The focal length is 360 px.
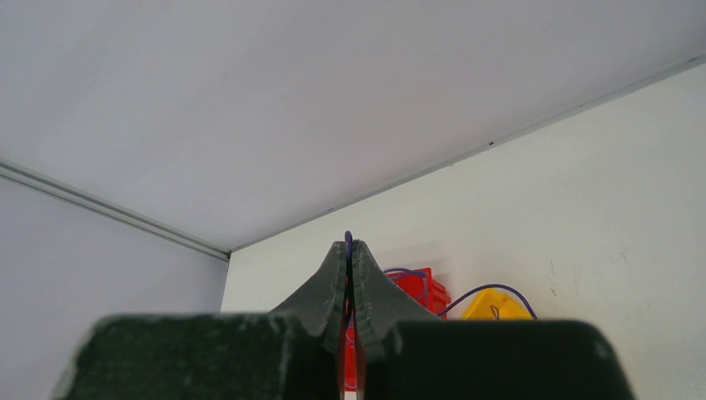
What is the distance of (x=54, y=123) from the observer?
0.659 meters

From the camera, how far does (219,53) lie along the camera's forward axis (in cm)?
54.0

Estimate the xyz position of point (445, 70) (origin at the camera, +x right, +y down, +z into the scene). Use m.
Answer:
(0.151, -0.203, 0.565)

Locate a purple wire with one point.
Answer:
(348, 237)

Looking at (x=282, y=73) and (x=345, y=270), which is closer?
(x=345, y=270)

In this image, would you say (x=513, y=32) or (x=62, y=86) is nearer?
(x=513, y=32)

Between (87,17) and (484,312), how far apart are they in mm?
684

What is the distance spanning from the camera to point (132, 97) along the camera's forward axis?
0.608 metres

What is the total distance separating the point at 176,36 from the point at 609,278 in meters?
0.693

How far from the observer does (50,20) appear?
0.501 metres

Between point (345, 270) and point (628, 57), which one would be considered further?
point (628, 57)

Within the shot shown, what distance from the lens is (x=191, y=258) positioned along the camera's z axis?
100.6 centimetres

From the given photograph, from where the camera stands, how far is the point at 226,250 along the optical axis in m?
1.071

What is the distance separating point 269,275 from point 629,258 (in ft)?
2.413

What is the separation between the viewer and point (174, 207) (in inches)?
34.83

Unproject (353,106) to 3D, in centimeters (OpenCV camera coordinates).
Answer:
(0.6, -16.2, 62.6)

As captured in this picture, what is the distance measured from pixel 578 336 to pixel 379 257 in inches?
27.84

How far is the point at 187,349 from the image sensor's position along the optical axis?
0.103 feet
